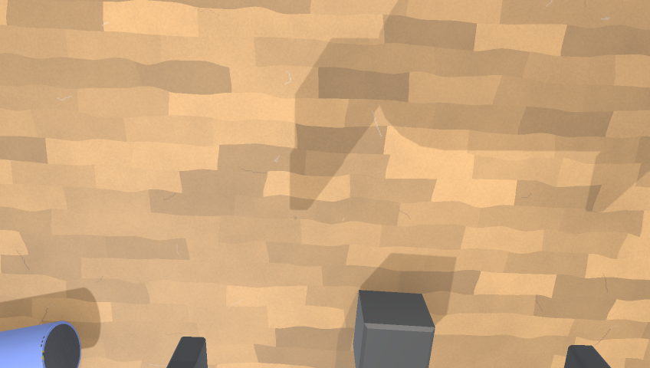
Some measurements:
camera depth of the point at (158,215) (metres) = 0.19
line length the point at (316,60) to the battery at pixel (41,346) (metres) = 0.16
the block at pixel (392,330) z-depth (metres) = 0.18
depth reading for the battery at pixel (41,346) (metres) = 0.18
